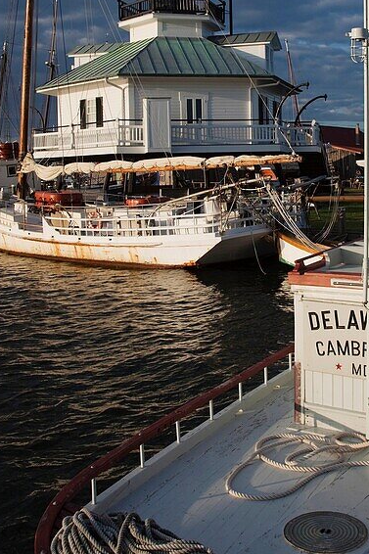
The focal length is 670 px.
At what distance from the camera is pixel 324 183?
57.0 metres

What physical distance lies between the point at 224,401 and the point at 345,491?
780 centimetres

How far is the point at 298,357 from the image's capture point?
880 centimetres

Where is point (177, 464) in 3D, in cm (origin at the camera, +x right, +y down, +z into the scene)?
(-6, 221, 840)

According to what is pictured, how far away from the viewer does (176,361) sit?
58.3 feet

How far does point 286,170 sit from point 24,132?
1720 centimetres

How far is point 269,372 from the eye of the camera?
15981mm

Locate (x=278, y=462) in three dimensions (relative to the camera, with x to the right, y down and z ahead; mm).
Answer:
(1098, 2117, 7993)

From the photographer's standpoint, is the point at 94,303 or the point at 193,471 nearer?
the point at 193,471

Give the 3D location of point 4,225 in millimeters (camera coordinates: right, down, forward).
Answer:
(-10086, -2987, 38701)

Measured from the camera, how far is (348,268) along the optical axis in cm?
915

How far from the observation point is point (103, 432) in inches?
536

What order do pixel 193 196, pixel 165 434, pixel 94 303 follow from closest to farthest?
pixel 165 434 → pixel 94 303 → pixel 193 196

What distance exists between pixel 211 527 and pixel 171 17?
136 ft

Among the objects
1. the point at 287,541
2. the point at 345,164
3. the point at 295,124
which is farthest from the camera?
the point at 345,164

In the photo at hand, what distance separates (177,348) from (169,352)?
398 mm

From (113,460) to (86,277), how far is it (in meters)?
23.2

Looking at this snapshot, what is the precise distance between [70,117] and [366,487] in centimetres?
4002

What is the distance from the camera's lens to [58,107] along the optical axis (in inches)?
1776

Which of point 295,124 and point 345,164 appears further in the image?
point 345,164

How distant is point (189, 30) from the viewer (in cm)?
4396

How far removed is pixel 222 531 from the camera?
689cm

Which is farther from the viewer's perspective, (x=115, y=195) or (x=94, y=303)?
(x=115, y=195)
